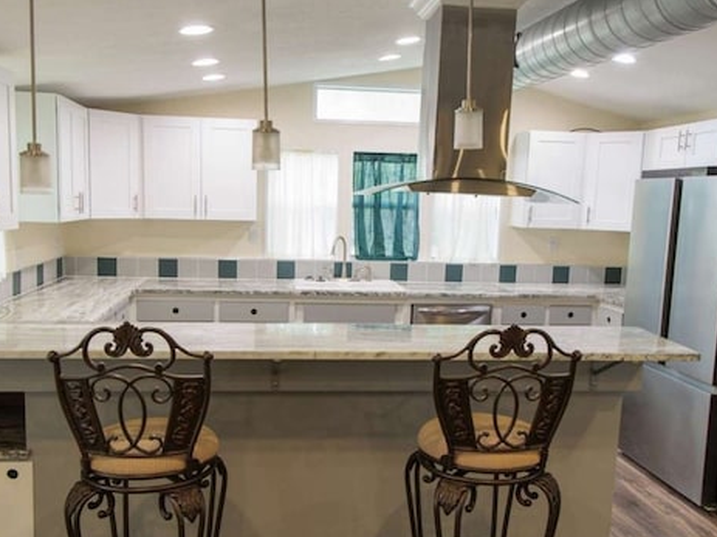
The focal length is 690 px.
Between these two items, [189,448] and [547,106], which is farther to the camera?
[547,106]

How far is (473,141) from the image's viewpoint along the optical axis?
249 centimetres

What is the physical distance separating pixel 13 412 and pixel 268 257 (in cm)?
295

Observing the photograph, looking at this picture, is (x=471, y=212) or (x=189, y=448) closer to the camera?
(x=189, y=448)

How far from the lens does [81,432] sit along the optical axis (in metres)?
2.04

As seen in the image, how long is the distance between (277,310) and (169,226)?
4.11ft

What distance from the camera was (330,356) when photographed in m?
2.45

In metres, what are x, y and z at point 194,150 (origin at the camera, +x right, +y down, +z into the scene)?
(-1.24, -0.89, 5.20)

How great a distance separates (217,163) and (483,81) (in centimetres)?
260

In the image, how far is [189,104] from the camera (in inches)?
214

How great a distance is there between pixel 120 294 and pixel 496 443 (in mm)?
3112

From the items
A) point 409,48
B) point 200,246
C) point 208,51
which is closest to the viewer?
point 208,51

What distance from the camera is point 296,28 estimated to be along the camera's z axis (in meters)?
3.57

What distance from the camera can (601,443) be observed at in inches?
116

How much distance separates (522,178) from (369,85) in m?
1.46

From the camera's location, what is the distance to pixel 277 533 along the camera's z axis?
2806 millimetres

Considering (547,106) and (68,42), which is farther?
(547,106)

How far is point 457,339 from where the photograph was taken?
274 cm

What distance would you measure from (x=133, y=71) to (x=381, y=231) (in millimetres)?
2420

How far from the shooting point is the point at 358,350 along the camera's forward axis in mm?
2475

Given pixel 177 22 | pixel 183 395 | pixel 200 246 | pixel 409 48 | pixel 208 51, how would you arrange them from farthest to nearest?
pixel 200 246
pixel 409 48
pixel 208 51
pixel 177 22
pixel 183 395

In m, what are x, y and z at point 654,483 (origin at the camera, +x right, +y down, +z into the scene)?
(1.69, 1.23, 3.96)

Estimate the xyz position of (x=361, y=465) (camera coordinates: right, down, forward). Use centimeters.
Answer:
(1, 82, 283)
